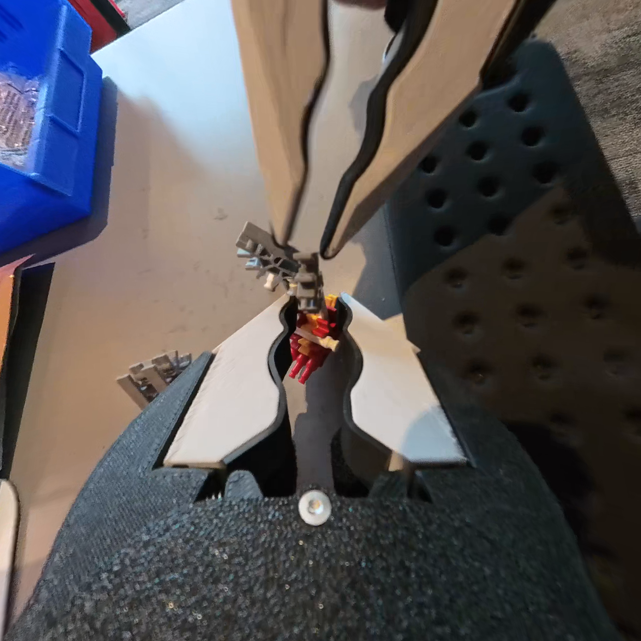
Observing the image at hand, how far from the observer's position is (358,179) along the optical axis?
86mm

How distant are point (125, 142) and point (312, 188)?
0.214 meters

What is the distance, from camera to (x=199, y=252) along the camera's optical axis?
214mm

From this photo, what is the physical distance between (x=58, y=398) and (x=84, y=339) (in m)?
0.049

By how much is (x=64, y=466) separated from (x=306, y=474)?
18.9 cm

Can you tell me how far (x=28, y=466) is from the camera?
217 mm

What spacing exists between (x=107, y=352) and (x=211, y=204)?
13.9 centimetres

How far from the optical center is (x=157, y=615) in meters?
0.039

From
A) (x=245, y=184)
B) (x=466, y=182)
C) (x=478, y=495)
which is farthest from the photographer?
(x=245, y=184)

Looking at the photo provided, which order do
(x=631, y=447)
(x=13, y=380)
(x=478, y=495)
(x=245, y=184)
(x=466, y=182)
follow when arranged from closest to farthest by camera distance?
(x=478, y=495) < (x=631, y=447) < (x=466, y=182) < (x=245, y=184) < (x=13, y=380)

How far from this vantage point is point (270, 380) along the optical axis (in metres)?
0.083

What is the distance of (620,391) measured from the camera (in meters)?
0.104

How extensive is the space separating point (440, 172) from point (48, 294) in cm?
33.1

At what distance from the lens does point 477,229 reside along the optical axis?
0.440ft

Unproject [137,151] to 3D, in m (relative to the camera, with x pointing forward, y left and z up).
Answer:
(0.266, 0.169, 0.156)

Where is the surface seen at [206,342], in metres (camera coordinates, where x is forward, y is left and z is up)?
(0.192, 0.077, -0.015)

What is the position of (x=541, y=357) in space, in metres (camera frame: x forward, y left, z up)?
(0.114, -0.089, -0.015)

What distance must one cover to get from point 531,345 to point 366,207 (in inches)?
3.48

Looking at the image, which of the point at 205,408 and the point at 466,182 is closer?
the point at 205,408

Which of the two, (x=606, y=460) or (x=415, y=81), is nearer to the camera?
(x=415, y=81)

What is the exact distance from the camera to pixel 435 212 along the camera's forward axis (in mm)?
142

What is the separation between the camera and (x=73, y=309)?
0.243 metres

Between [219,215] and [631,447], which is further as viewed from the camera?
[219,215]
